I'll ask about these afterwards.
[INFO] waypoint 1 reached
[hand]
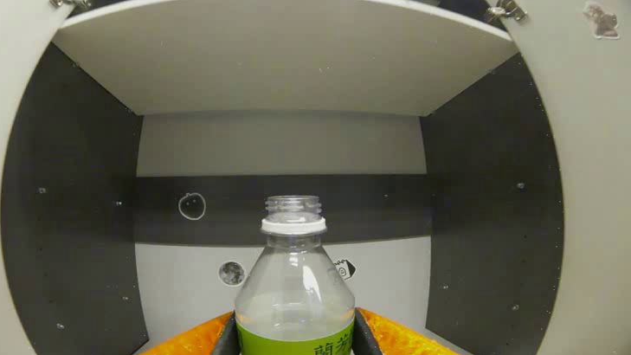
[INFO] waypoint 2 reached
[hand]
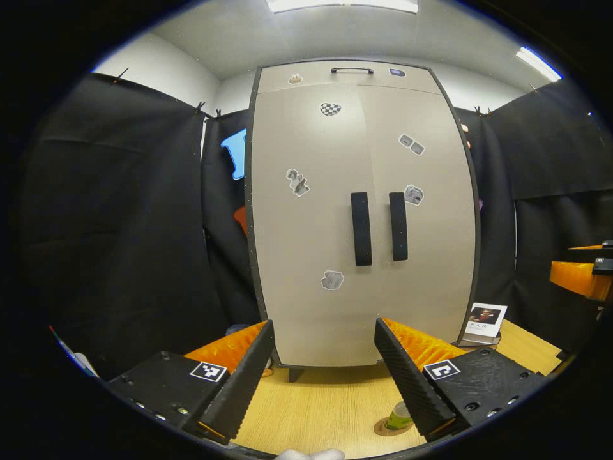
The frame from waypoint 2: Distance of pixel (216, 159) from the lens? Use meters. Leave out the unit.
1.050
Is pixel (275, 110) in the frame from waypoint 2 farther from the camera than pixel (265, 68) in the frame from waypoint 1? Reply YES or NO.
YES.
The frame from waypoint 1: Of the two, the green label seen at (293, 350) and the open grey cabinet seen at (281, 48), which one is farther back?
open grey cabinet
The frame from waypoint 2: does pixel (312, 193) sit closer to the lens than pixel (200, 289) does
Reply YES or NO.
YES.
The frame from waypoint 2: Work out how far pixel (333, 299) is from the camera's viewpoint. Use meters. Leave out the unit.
0.402
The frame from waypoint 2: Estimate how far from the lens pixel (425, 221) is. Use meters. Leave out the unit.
0.361
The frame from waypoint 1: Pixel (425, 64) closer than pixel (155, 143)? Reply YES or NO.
YES.
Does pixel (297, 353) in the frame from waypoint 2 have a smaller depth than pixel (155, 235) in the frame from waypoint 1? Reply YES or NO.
NO.
